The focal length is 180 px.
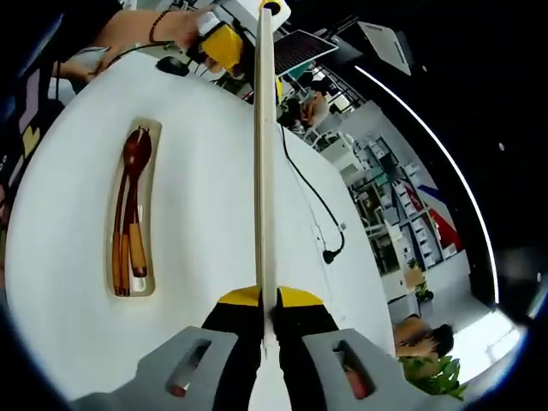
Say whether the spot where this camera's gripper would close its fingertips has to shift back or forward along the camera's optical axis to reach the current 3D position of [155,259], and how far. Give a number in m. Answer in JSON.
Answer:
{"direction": "forward", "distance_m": 0.032}

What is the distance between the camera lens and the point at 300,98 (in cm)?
200.8

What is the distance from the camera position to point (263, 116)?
0.238 feet

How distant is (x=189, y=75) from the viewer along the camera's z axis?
0.380m

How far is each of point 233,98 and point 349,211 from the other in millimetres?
711

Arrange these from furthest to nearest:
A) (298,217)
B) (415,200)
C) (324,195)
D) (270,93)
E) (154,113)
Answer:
(415,200) → (324,195) → (298,217) → (154,113) → (270,93)

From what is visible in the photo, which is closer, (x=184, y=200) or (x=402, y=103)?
(x=184, y=200)

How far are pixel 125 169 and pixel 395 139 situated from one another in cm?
570.4

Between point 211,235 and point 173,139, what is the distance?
172 millimetres

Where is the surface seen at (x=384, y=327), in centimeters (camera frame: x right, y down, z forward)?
(51.6, 56.1, 55.8)

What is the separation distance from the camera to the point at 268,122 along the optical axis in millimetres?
73

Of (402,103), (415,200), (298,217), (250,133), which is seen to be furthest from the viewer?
(415,200)

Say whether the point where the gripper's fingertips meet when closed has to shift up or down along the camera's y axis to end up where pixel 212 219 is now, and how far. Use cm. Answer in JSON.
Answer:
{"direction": "up", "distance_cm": 3.4}

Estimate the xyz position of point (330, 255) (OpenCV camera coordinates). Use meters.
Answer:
(0.145, 0.125, 0.413)

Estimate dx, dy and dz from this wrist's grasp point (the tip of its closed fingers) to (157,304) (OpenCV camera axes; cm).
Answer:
(-12.9, 4.7, 0.8)

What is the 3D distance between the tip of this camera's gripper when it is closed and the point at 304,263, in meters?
0.242

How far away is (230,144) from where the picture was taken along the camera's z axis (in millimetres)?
368

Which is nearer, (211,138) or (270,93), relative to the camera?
(270,93)

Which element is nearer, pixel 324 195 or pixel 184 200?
pixel 184 200

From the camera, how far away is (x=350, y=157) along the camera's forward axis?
310.8cm

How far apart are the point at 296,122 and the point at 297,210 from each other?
6.186 ft

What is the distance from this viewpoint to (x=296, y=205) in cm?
44.8

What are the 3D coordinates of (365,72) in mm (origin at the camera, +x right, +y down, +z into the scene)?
(2516, -3575, 3389)

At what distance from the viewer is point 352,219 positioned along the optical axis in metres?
0.794

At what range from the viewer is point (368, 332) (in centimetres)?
42.6

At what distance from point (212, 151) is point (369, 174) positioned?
4148mm

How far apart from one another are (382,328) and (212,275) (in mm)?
782
